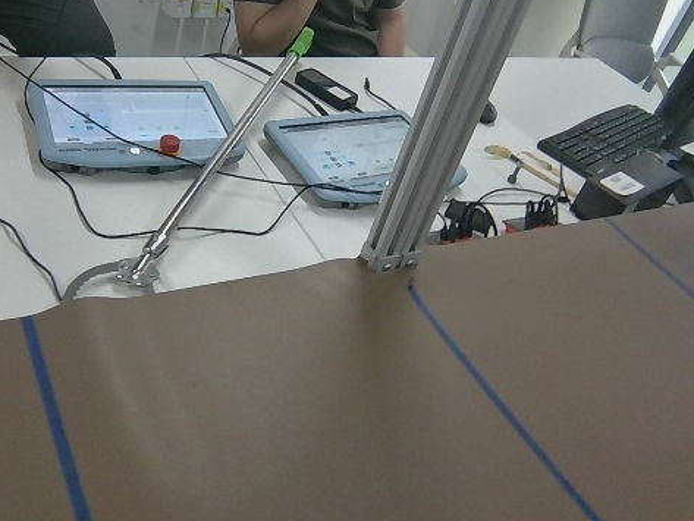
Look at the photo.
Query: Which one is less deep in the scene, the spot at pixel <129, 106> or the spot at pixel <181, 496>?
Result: The spot at pixel <181, 496>.
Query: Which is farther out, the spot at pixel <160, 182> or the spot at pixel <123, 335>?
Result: The spot at pixel <160, 182>.
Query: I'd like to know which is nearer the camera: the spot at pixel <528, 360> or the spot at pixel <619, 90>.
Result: The spot at pixel <528, 360>.
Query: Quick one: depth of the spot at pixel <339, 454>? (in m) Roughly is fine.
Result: About 0.59 metres.
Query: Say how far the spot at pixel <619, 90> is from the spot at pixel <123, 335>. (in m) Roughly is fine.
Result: About 1.52 metres.
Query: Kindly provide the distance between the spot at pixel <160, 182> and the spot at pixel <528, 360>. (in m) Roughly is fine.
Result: About 0.56 metres.
